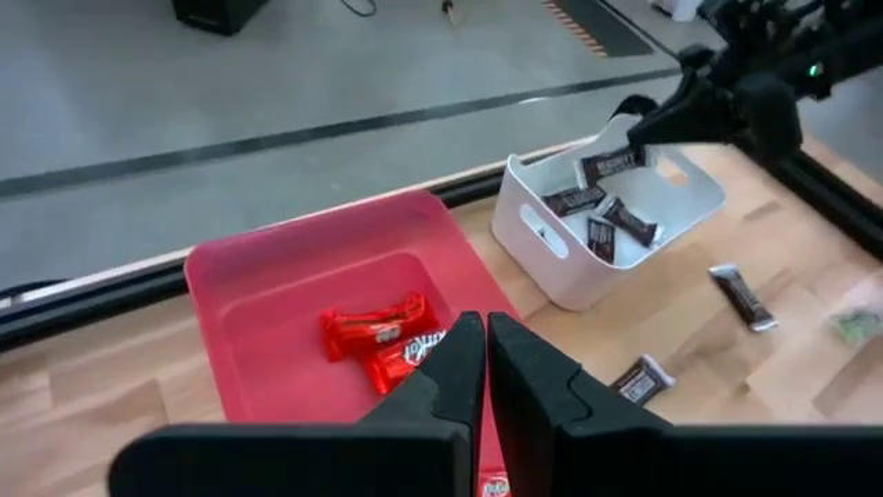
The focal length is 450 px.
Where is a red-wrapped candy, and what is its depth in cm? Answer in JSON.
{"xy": [356, 333], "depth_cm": 32.2}
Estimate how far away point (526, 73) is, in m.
2.362
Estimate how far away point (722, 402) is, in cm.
37.4
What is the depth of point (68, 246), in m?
1.224
